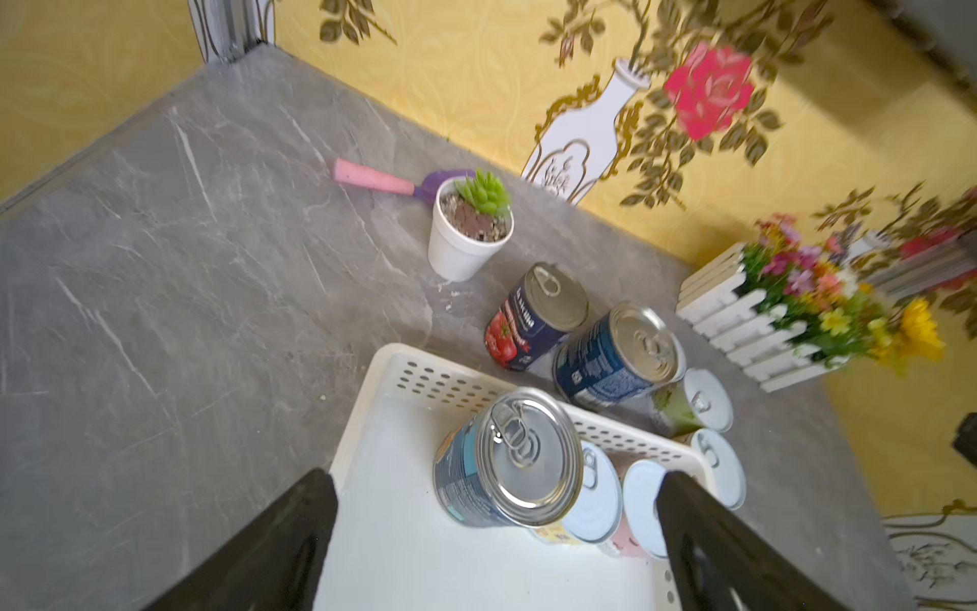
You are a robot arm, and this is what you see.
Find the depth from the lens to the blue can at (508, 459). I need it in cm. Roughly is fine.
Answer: 23 centimetres.
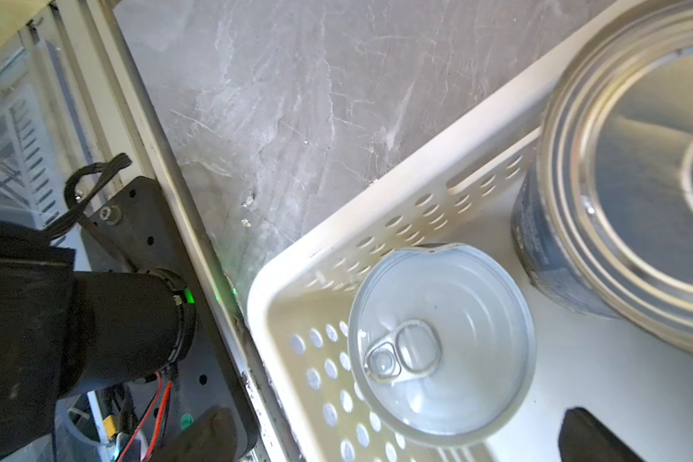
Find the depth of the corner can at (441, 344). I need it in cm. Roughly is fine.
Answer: 14 centimetres.
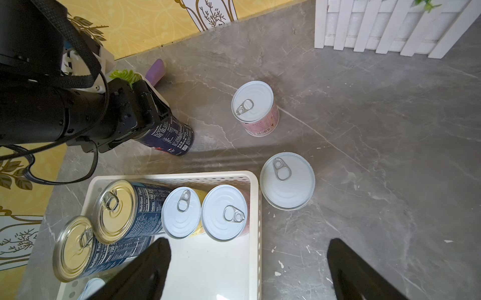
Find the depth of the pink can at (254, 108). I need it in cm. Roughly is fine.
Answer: 29 centimetres.
